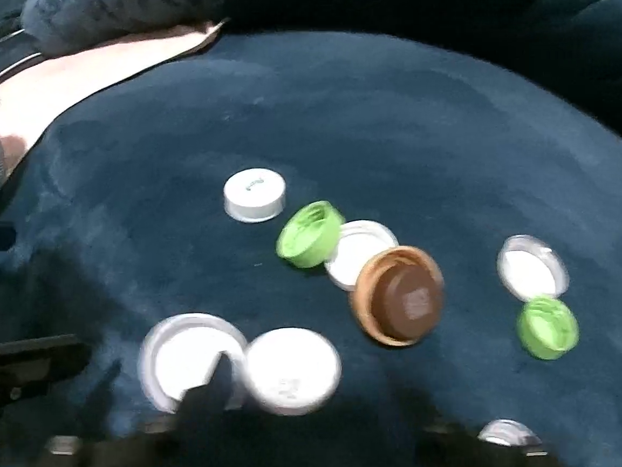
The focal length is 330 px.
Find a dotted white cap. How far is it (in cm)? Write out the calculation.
Location: (253, 195)
Edges: (224, 195), (284, 195)
Size in the image = 284 - 224 = 60 px
Real size ≈ 3.1 cm
Depth = focal length * real size / size in the image = 330 * 3.1 / 60 = 17.1 cm
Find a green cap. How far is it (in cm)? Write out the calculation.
Location: (307, 239)
Edges: (292, 263), (331, 205)
Size in the image = sqrt((331 - 292)^2 + (263 - 205)^2) = 70 px
Real size ≈ 3.1 cm
Depth = focal length * real size / size in the image = 330 * 3.1 / 70 = 14.6 cm
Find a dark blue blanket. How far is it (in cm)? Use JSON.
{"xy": [428, 141], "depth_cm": 21.2}
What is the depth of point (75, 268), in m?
0.160
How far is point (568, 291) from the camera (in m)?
0.142
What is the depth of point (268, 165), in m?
0.192
